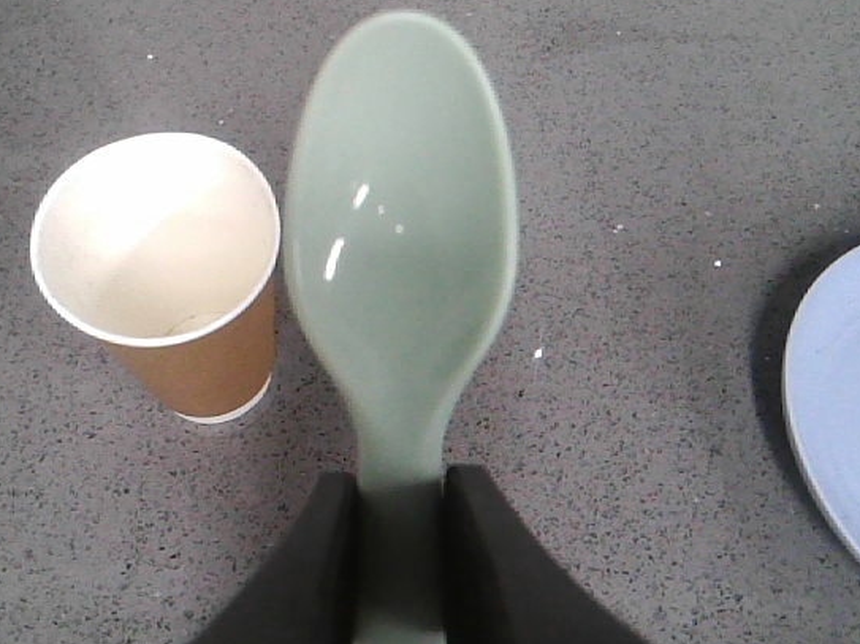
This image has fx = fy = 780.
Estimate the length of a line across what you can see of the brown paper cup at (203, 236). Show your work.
Physical span ≈ 8.3 cm
Opposite edges: (108, 348), (259, 171)
Apparent span = sqrt((259 - 108)^2 + (348 - 171)^2) = 233 px
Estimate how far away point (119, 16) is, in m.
0.492
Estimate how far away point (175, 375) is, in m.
0.299
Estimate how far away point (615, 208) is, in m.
0.451
